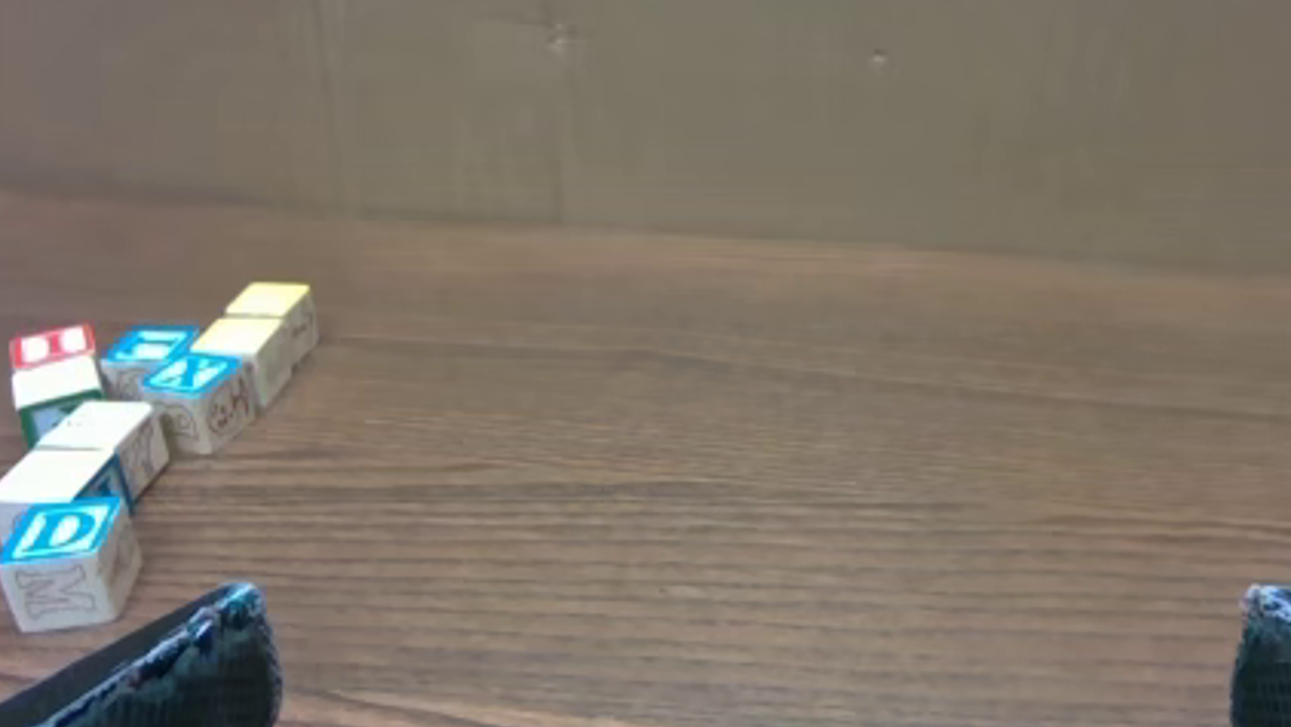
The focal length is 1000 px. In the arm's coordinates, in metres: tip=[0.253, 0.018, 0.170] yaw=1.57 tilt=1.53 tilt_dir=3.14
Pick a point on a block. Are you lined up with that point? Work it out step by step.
Block: at (72, 559)
Going straight down, the gripper lands: below the picture
Offset right in the picture ~ -0.214 m
Offset up in the picture ~ 0.173 m
Picture right, in the arm's axes = (cos(yaw), sin(yaw)) = (cos(1.57), sin(1.57)) = (0.001, 1.000)
Picture up, in the arm's axes = (-sin(yaw), cos(yaw)) = (-1.000, 0.001)
Move = offset right * picture right + offset up * picture up = -0.214 * (0.001, 1.000) + 0.173 * (-1.000, 0.001) = (-0.173, -0.214) m
Goal = tip + move = (0.253, 0.018) + (-0.173, -0.214) = (0.080, -0.196) m
Length of the move = sqrt((-0.173)**2 + (-0.214)**2) = 0.275 m
Lined up (within 0.02 m)? 0.275 >= 0.02, so no
